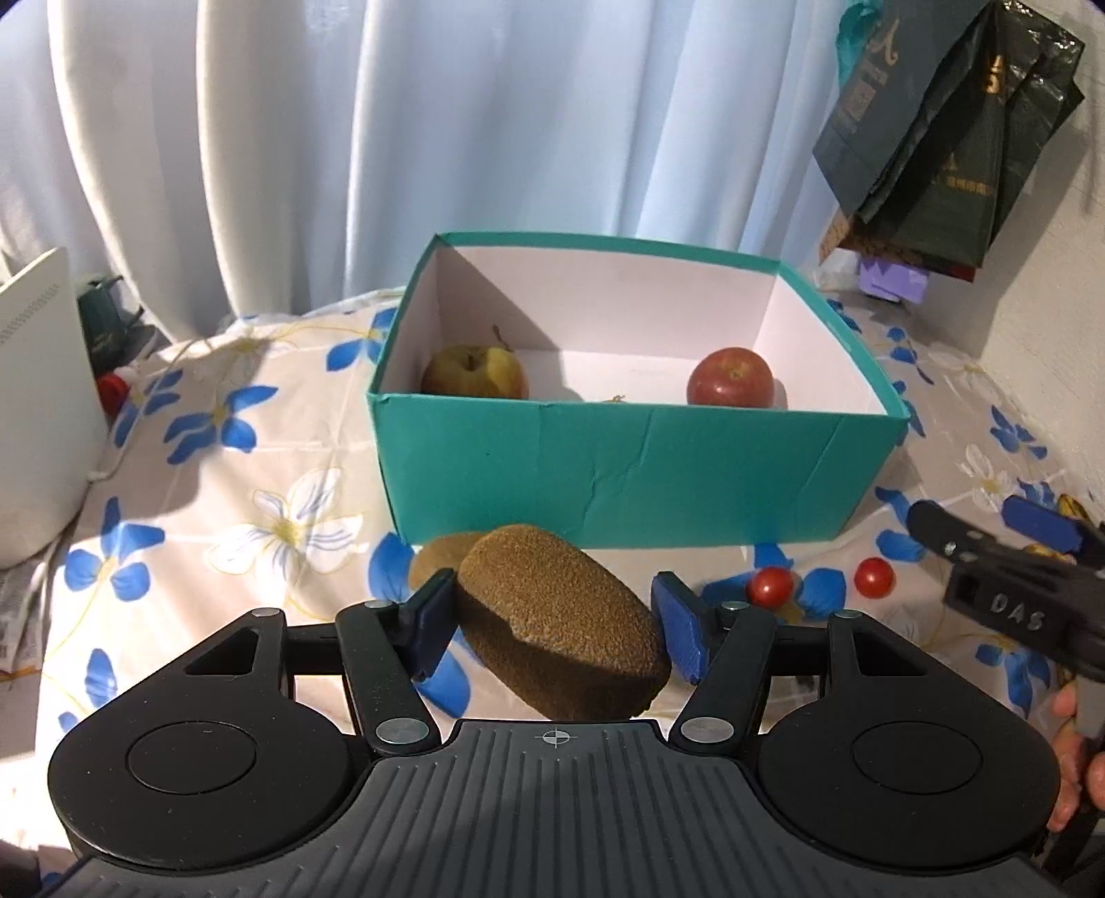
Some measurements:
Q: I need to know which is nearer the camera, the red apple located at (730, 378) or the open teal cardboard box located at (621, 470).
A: open teal cardboard box
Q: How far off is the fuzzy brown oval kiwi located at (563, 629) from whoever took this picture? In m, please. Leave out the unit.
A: 0.121
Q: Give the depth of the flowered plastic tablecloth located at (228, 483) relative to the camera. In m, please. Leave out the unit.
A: 0.302
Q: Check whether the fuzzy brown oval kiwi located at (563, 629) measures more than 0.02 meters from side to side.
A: yep
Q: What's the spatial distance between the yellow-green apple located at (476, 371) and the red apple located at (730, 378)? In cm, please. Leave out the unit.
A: 17.5
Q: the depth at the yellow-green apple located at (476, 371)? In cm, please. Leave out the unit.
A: 31.4
